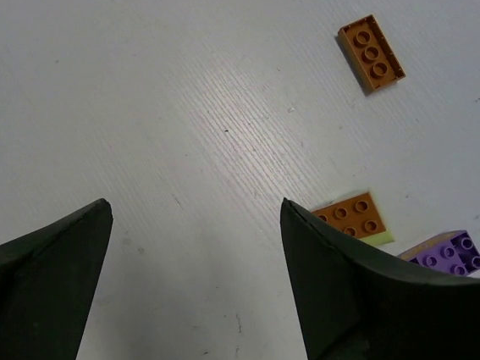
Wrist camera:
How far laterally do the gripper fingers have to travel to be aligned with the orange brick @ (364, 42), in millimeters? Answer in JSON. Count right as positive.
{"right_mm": 145}
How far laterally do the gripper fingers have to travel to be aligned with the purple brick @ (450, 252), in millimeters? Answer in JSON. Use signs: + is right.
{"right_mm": 200}
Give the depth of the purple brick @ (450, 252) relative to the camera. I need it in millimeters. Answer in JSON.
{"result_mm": 264}
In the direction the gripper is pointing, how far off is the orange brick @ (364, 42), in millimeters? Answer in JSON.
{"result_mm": 197}
